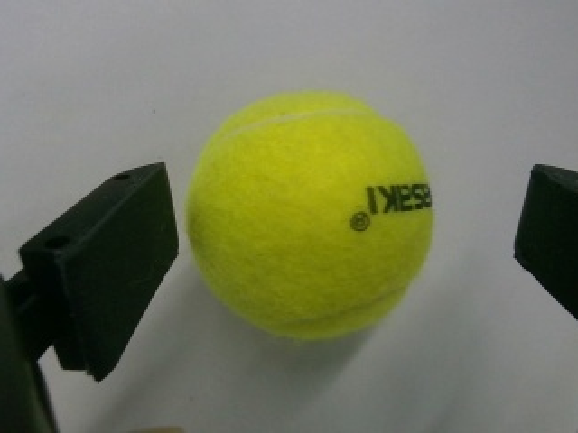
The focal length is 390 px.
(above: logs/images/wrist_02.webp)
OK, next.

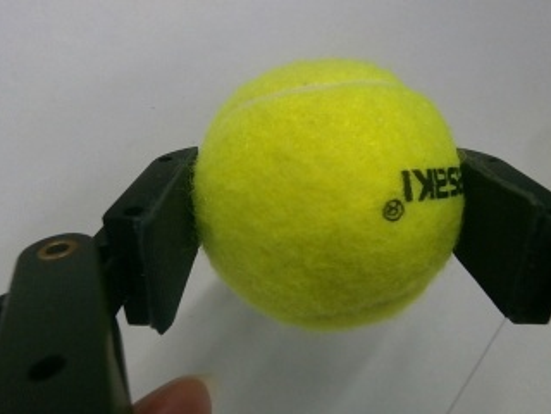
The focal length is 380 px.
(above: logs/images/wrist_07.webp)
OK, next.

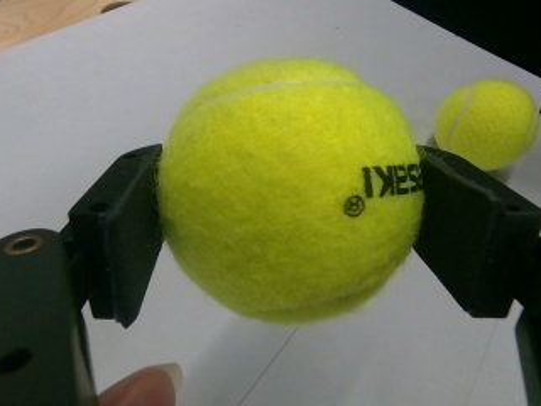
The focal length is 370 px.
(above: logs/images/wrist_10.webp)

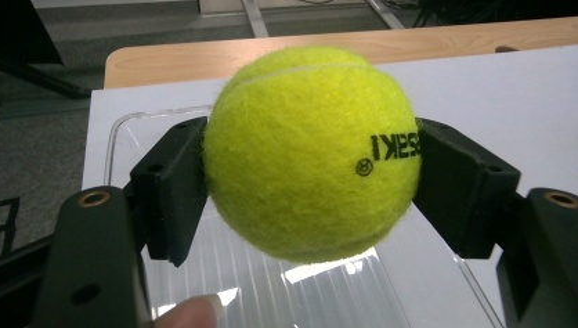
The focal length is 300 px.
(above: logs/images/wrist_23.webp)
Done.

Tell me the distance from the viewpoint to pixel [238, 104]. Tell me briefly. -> I'd say 3.3 inches.
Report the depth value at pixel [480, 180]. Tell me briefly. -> 3.0 inches from the camera.
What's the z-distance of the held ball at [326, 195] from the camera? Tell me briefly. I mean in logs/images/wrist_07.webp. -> Somewhere near 3.0 inches.
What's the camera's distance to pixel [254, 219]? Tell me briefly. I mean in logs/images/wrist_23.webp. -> 3.4 inches from the camera.
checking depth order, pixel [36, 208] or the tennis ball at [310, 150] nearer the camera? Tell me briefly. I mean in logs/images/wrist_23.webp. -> That's the tennis ball at [310, 150].
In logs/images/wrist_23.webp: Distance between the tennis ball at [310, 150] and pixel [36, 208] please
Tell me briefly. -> They're about 43.2 inches apart.
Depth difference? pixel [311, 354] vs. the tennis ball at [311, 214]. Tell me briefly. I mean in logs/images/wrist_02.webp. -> Close to 2.0 inches.
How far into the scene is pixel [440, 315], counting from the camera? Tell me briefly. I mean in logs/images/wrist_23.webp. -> 7.8 inches, roughly.
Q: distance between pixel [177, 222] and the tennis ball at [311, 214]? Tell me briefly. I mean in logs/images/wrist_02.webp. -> Approximately 2.9 inches.
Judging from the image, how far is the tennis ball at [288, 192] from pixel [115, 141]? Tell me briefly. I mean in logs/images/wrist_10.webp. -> Roughly 8.1 inches in a straight line.
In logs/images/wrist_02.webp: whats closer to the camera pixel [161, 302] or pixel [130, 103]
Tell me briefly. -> Pixel [161, 302].
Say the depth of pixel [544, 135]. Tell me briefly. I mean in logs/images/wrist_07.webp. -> Roughly 8.2 inches from the viewpoint.
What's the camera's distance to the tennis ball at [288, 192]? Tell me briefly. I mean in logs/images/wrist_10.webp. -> It's about 3.1 inches away.
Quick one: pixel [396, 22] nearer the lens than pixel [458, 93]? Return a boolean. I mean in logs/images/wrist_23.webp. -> false
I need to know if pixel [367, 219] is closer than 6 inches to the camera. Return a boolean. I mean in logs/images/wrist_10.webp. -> true
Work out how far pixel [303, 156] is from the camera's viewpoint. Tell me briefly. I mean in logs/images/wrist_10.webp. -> It's 3.1 inches away.
